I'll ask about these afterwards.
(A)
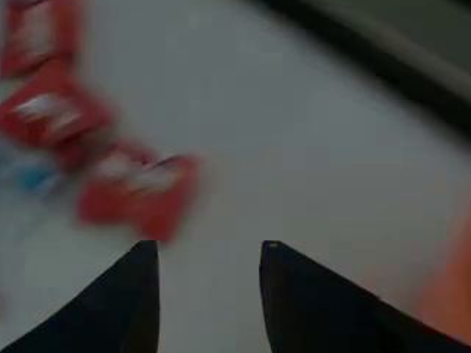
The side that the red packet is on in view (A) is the left.
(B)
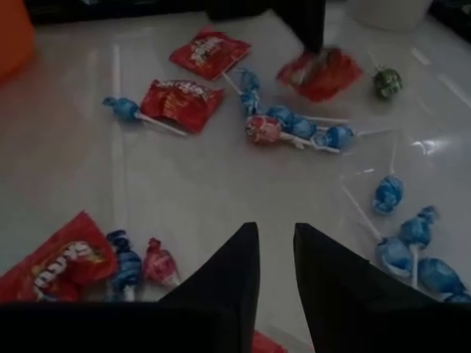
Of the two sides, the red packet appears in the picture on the left.
